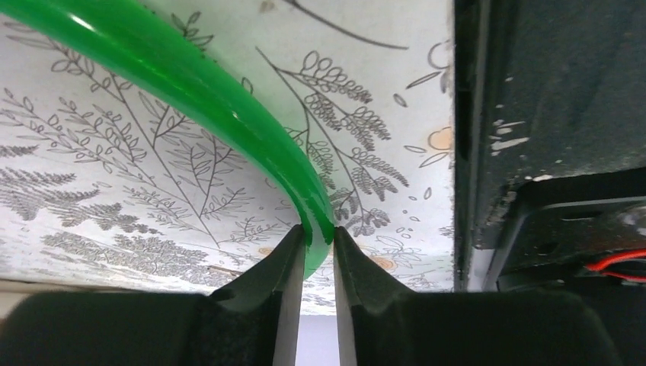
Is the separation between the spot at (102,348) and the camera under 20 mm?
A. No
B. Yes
A
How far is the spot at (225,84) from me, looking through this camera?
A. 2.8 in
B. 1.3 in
A
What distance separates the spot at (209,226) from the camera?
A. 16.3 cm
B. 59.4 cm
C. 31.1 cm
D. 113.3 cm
A
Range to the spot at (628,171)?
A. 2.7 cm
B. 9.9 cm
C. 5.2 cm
B
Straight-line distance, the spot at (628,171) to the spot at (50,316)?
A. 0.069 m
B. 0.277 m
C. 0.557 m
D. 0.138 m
D
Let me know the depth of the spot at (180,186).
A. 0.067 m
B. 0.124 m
B
